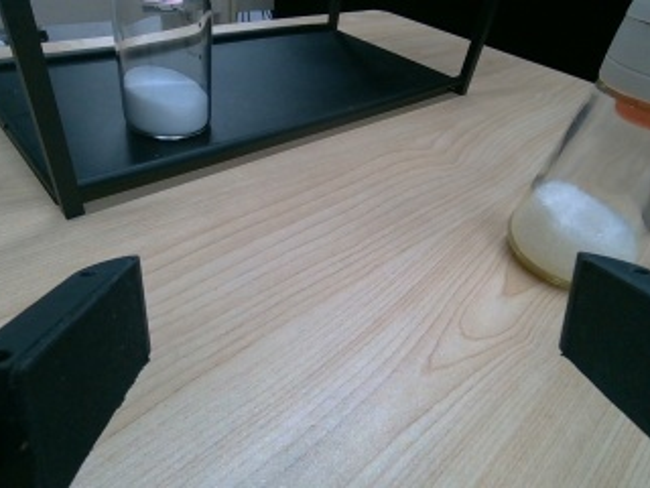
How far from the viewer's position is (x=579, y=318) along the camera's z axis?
0.093 metres

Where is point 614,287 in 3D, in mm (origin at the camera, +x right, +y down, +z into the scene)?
(54, 8, 84)

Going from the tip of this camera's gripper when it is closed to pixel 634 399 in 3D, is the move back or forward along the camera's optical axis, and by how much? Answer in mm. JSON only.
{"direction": "back", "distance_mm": 33}

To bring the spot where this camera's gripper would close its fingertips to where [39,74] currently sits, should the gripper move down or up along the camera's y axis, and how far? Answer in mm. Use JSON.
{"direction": "up", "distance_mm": 84}

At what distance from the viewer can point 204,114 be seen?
1.022 ft

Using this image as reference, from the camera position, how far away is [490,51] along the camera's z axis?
65.1 centimetres

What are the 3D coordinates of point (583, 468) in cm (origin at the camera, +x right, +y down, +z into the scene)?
(10.1, 8.8, 17.5)

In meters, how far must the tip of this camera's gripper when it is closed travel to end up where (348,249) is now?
0.147

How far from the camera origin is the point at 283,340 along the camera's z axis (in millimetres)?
201

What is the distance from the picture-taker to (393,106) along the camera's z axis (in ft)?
1.351

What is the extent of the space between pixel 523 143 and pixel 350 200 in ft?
0.669

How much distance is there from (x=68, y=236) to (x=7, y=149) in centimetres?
11.3

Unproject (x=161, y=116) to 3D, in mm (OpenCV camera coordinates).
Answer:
(-110, -85, 291)

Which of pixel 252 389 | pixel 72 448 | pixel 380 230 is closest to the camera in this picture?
pixel 72 448

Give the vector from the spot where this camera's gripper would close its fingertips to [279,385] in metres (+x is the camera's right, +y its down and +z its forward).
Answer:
(-0.024, 0.051, 0.068)

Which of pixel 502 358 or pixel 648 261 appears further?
pixel 648 261

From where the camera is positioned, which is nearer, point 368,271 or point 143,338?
point 143,338

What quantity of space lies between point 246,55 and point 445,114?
0.674 feet

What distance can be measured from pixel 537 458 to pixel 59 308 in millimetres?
180

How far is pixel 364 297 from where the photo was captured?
0.757 feet

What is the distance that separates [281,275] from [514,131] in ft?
0.990

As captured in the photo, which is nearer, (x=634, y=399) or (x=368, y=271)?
(x=634, y=399)

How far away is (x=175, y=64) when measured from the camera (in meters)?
0.274

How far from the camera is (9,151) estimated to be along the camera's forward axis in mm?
287

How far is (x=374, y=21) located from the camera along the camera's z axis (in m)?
0.661

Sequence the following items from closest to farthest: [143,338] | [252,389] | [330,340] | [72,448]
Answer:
[72,448], [143,338], [252,389], [330,340]

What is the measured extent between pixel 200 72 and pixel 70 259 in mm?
148
